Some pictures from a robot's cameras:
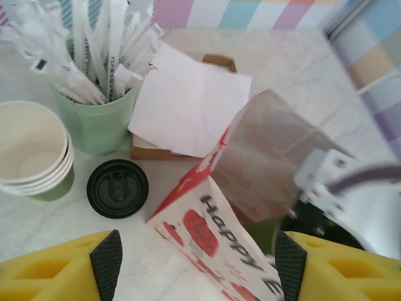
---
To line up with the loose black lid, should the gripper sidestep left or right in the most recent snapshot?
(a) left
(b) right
(a) left
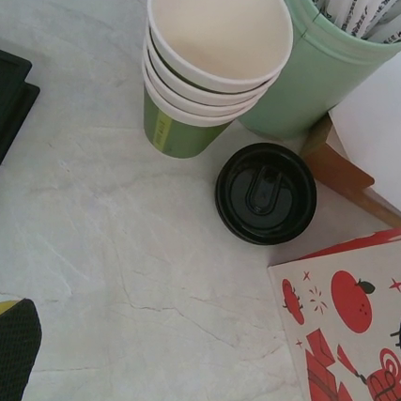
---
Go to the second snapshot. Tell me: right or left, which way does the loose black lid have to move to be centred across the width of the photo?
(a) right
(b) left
(b) left
